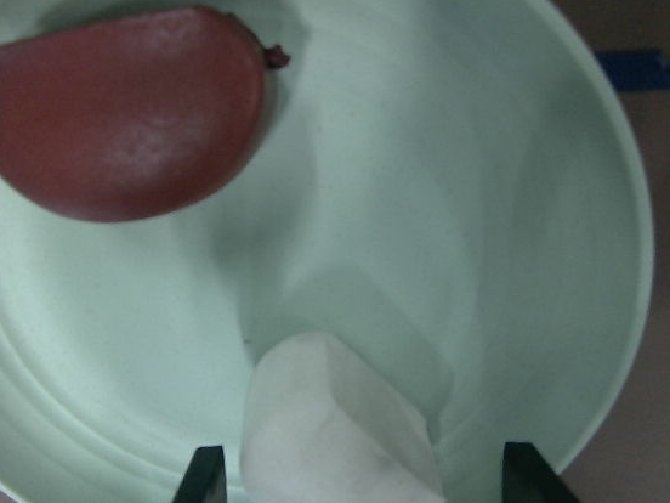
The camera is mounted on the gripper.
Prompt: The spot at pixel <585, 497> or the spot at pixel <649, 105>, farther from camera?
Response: The spot at pixel <585, 497> is farther.

